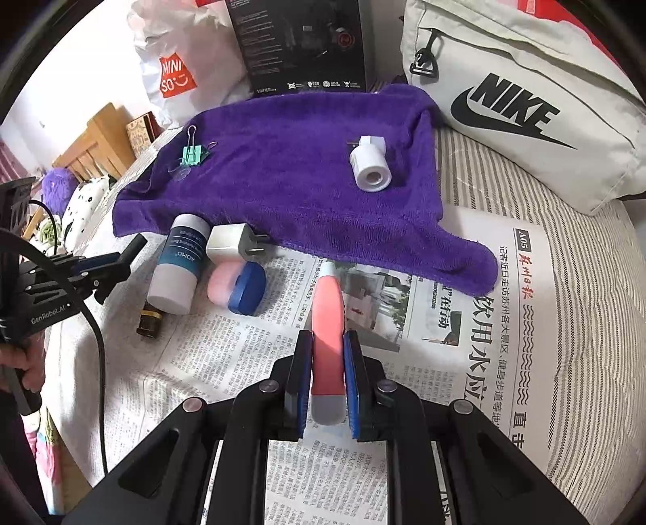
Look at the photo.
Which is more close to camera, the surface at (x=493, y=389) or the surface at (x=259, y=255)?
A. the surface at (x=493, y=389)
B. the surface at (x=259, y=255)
A
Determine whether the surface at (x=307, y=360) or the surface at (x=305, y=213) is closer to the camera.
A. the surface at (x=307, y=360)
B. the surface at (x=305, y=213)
A
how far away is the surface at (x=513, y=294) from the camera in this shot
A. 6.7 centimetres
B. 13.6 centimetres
B
